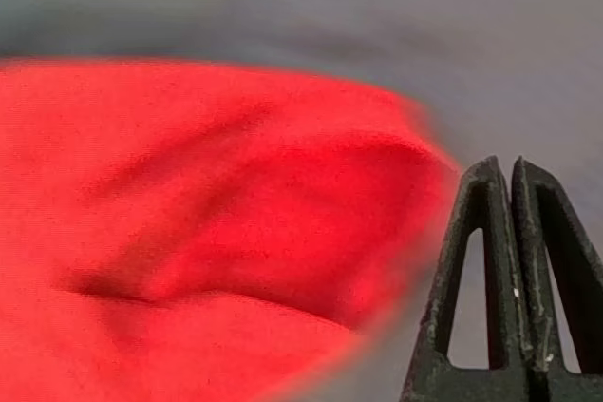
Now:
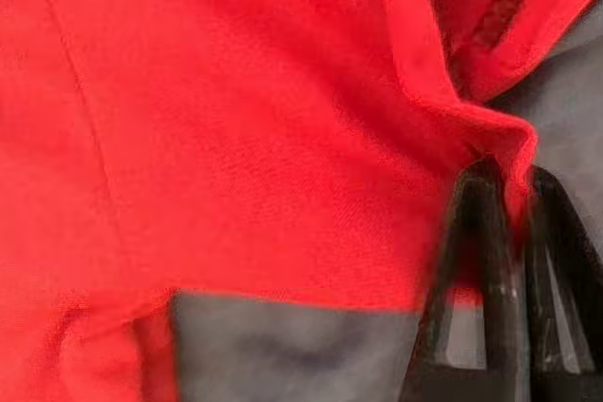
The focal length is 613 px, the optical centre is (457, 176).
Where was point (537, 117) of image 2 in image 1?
hidden
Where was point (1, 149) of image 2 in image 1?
out of view
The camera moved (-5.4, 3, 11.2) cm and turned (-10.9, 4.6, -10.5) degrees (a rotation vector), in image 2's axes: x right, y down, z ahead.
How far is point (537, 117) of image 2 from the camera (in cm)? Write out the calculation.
Same point in image 1: hidden, so can't triangulate
Depth: about 13.7 cm
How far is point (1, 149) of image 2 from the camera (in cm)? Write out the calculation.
Same point in image 1: out of view, so can't triangulate
Depth: about 12.1 cm
